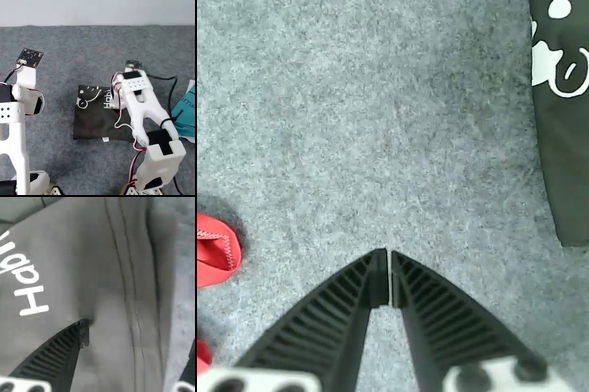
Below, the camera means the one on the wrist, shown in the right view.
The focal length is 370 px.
Under 50 centimetres from the camera, the surface at column 558, row 57? -> yes
I'm wondering how far the surface at column 435, row 206 is from the surface at column 400, row 117. -> approx. 6.0 centimetres
For this image, determine the depth of the surface at column 400, row 117. -> approx. 22.9 centimetres
I need to know if the surface at column 435, row 206 is closer than 41 centimetres to the camera. -> yes
